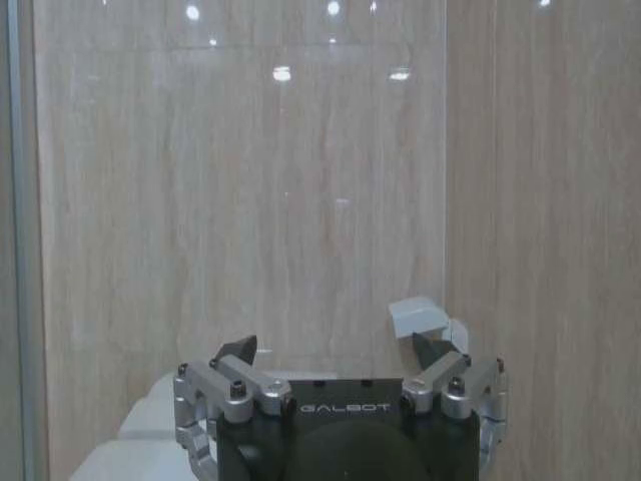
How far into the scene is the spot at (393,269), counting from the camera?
The camera is 76.6 cm from the spot at (393,269).
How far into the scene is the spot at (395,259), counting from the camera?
The camera is 76.5 cm from the spot at (395,259).
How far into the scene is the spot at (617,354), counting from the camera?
The camera is 31.2 cm from the spot at (617,354).
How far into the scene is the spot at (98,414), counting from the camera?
The camera is 82.1 cm from the spot at (98,414).
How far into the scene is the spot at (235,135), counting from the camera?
The camera is 79.4 cm from the spot at (235,135).
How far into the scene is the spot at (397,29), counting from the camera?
The camera is 76.8 cm from the spot at (397,29).
